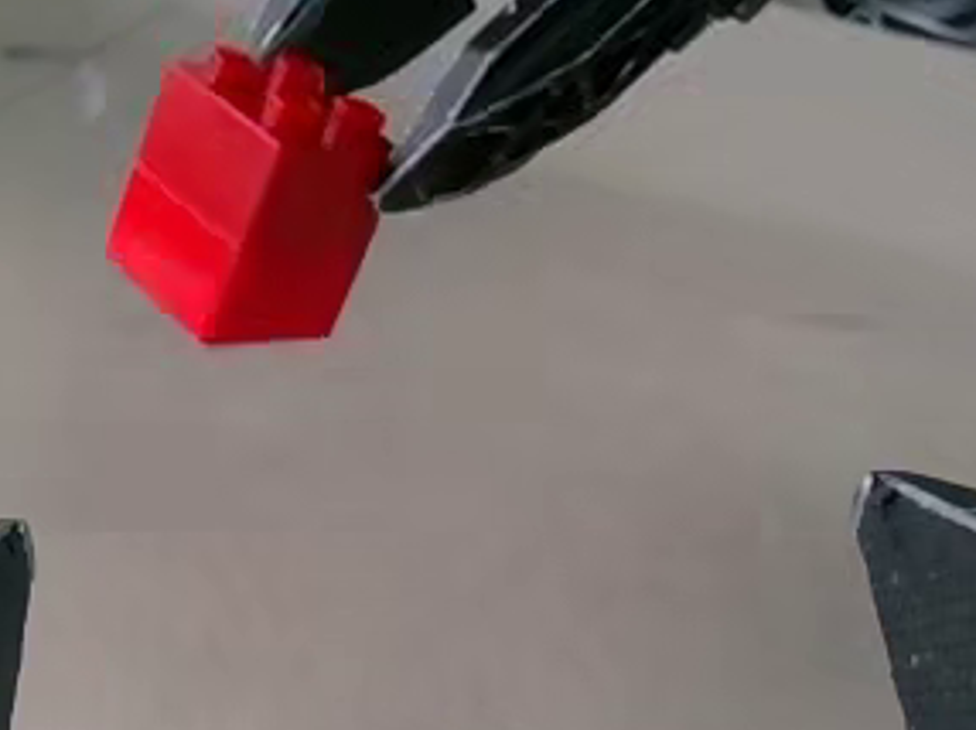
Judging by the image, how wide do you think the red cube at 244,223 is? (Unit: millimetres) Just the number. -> 43
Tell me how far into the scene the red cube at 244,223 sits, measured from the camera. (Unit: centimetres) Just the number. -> 22.1
